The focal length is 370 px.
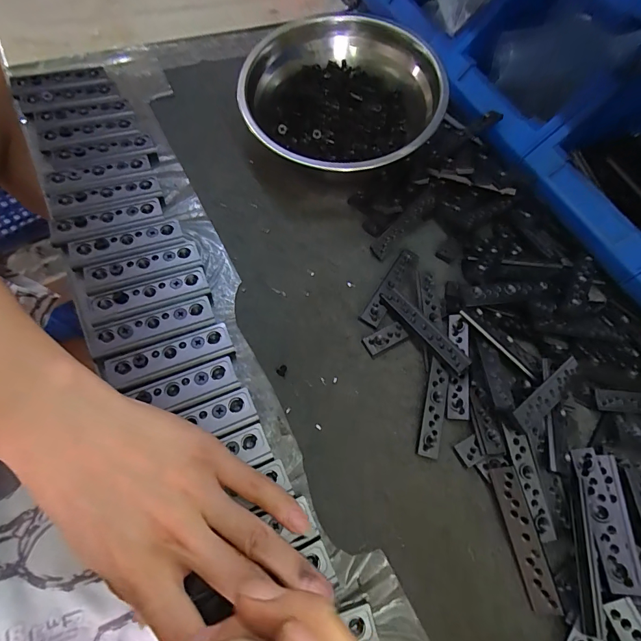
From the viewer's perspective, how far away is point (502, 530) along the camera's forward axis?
10.46 inches

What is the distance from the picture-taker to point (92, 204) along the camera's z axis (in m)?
0.330

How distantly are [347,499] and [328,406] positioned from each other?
0.065 m

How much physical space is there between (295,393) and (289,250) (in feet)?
0.438

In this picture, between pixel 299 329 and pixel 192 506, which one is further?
pixel 299 329

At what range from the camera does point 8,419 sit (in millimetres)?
203

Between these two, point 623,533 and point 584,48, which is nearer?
point 623,533

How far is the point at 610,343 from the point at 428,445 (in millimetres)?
198

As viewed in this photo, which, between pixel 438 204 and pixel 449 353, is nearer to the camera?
pixel 449 353

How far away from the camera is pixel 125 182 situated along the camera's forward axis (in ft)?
1.123

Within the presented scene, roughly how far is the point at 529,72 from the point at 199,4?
433mm

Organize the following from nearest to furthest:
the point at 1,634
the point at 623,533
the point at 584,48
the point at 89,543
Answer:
1. the point at 89,543
2. the point at 623,533
3. the point at 1,634
4. the point at 584,48

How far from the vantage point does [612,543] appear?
9.80 inches

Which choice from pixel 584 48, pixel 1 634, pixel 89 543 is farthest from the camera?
pixel 584 48

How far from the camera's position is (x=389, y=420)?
29.0cm

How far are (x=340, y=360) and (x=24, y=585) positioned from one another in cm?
35.2

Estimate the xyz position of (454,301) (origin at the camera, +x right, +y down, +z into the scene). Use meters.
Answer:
(0.120, -0.017, 0.329)

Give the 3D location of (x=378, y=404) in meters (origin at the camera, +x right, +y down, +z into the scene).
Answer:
(0.045, 0.065, 0.293)

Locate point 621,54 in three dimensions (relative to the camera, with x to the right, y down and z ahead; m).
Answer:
(0.279, -0.246, 0.332)

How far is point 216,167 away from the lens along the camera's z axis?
14.68 inches

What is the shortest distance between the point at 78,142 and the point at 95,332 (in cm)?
20.2

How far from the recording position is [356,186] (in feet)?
1.226

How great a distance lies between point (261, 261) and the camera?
0.337m
